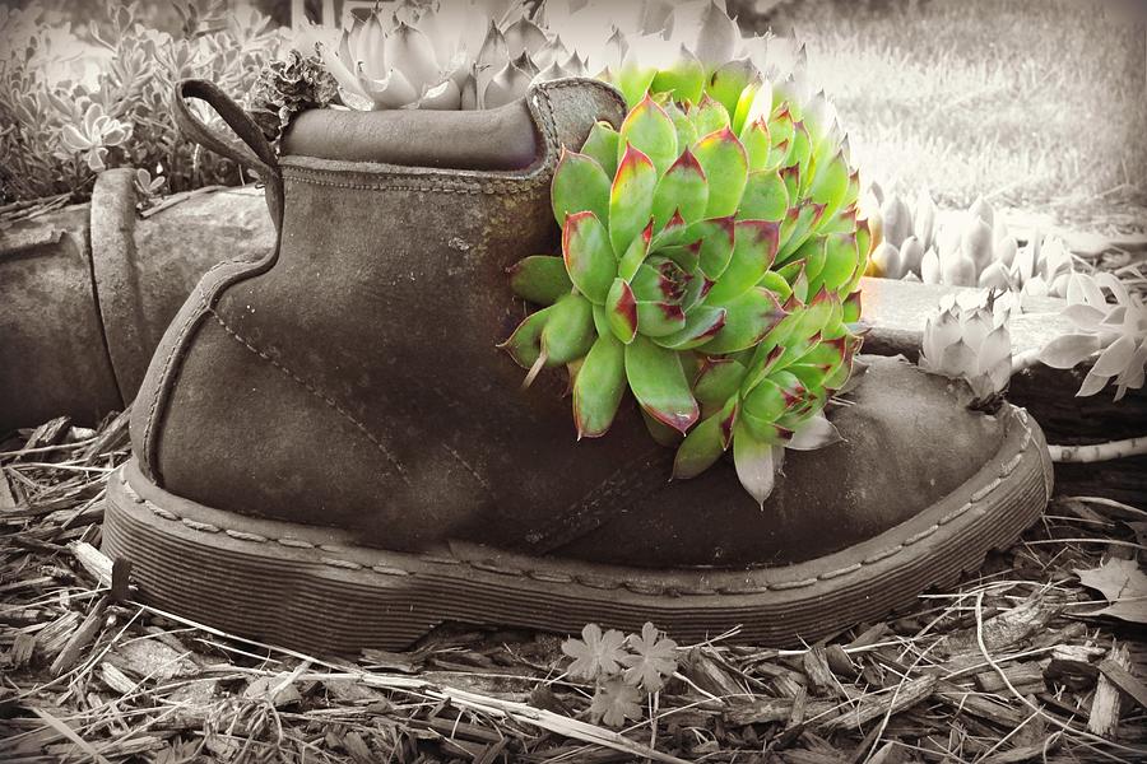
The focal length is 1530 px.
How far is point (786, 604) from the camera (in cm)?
49.0
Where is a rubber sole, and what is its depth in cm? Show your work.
Pixel: (543, 592)
Edges: (135, 580), (1040, 509)
Size in pixels = √((1040 − 135)² + (580 − 509)²) = 908 px
Real size ≈ 28.8 cm
Depth = focal length × real size / size in pixels = 1530 × 28.8 / 908 = 48.5 cm
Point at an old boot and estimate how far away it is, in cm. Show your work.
Pixel: (486, 475)
Edges: (161, 354), (1008, 539)
Size in pixels = √((1008 − 161)² + (539 − 354)²) = 867 px
Real size ≈ 27.3 cm
Depth = focal length × real size / size in pixels = 1530 × 27.3 / 867 = 48.2 cm
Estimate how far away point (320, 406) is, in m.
0.481
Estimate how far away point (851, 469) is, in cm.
50.4
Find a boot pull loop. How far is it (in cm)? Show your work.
Pixel: (227, 147)
Edges: (179, 82), (282, 217)
Size in pixels = √((282 − 179)² + (217 − 82)²) = 170 px
Real size ≈ 5.2 cm
Depth = focal length × real size / size in pixels = 1530 × 5.2 / 170 = 46.8 cm
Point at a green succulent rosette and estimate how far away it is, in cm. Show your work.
Pixel: (702, 273)
Edges: (683, 475), (725, 66)
Size in pixels = √((725 − 683)² + (475 − 66)²) = 411 px
Real size ≈ 12.2 cm
Depth = focal length × real size / size in pixels = 1530 × 12.2 / 411 = 45.4 cm
